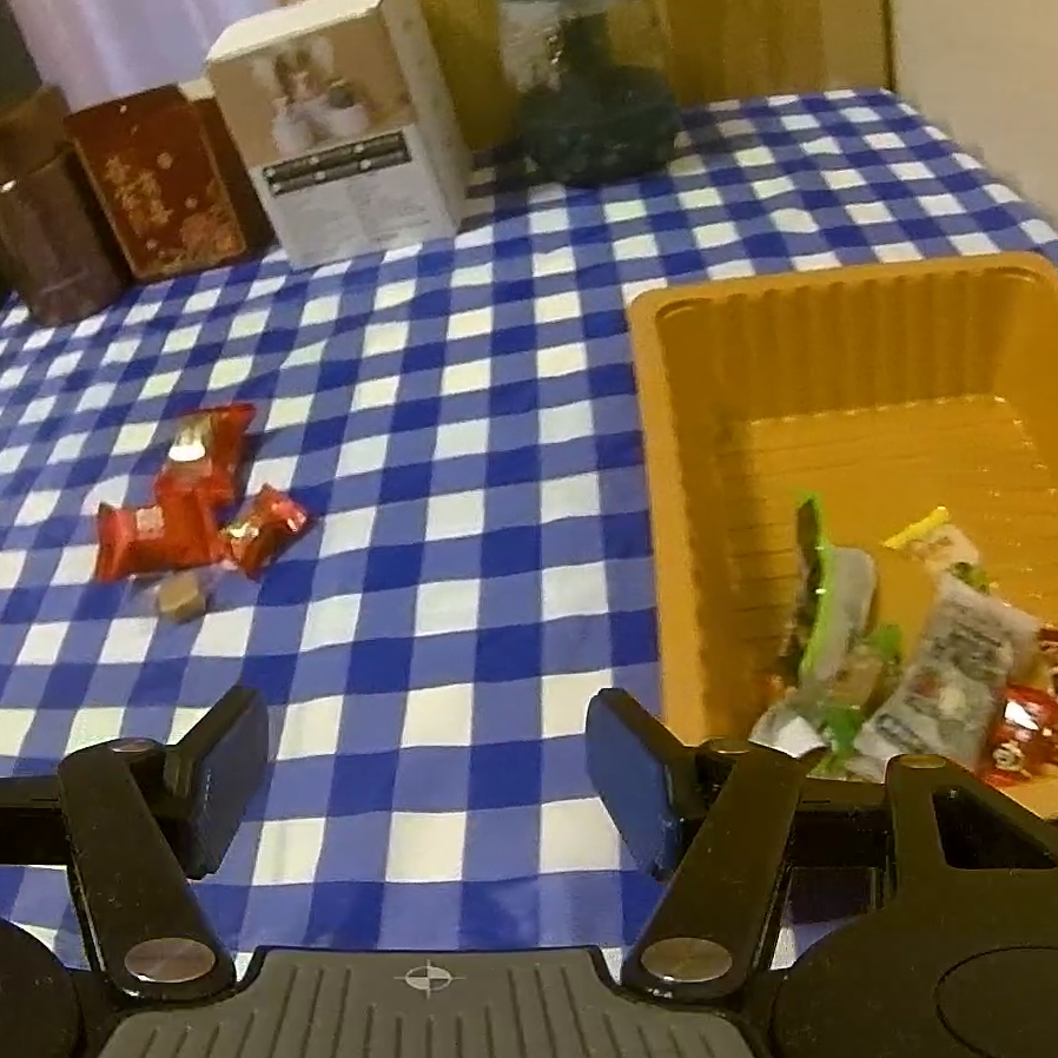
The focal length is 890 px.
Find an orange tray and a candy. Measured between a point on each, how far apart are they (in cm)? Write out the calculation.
Orange tray: at (961, 384), depth ~ 36.9 cm
Candy: at (275, 516), depth ~ 43.8 cm
Difference in the image plane ~ 34.2 cm
Depth difference = 43.8 - 36.9 = 6.9 cm
Distance = sqrt(difference in the image plane**2 + depth difference**2) = sqrt(34.2**2 + 6.9**2) = 34.9 cm
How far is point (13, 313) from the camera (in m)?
0.765
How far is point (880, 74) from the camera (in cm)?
64.1
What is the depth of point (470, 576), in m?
0.387
